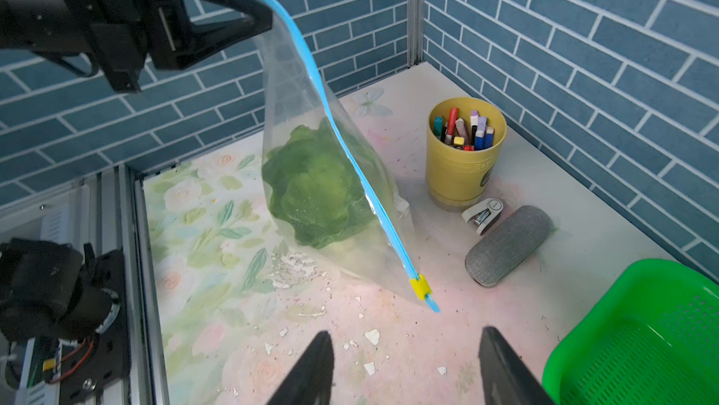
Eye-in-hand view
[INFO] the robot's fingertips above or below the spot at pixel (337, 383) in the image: above
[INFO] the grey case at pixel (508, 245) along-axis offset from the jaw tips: 0.29 m
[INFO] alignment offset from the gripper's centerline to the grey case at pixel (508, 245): right by 0.17 m, down by 0.20 m
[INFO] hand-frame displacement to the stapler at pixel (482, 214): right by 0.14 m, down by 0.19 m, forward by 0.35 m
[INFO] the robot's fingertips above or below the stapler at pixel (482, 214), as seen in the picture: below
